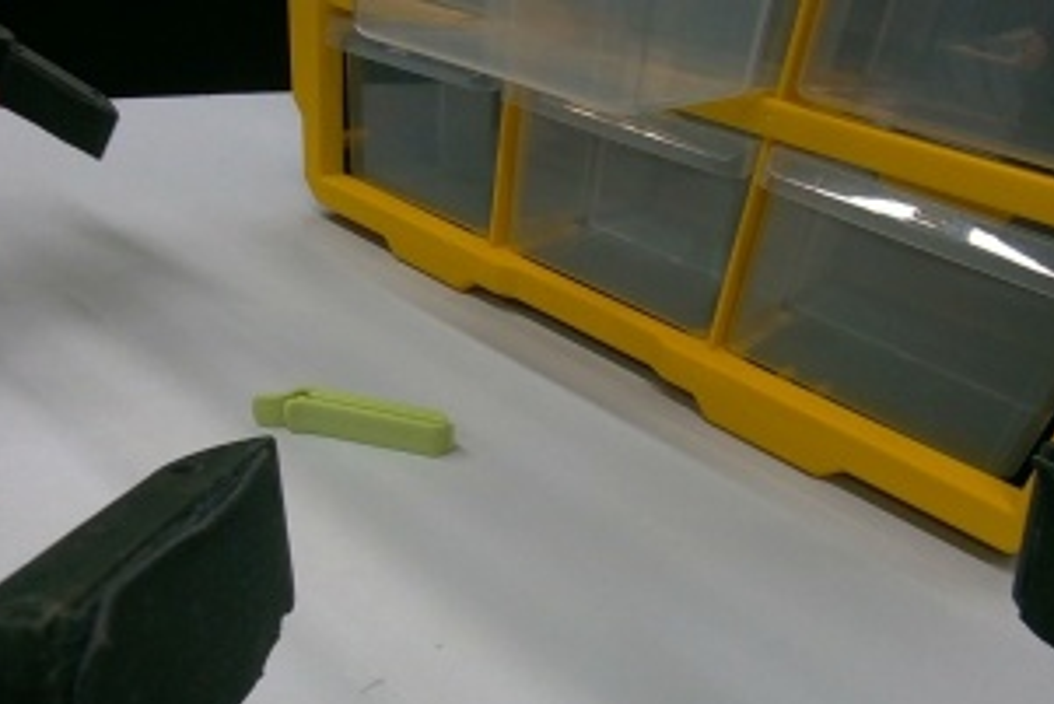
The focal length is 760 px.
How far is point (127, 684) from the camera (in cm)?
6.2
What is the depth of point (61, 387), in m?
0.260
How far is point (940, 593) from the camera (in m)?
0.242
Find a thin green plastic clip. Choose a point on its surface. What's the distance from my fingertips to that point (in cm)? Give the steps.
Where the fingertips would meet: pixel (647, 463), depth ≈ 11.2 cm
Thin green plastic clip: pixel (327, 411), depth ≈ 25.5 cm
Forward = object depth - fingertip depth = 25.5 - 11.2 = 14.3 cm
Right of the fingertips ≈ -9.6 cm
Down from the fingertips ≈ -0.9 cm
Total distance = √(forward² + right² + down²) = √(14.3² + (-9.6)² + (-0.9)²) = 17.2 cm
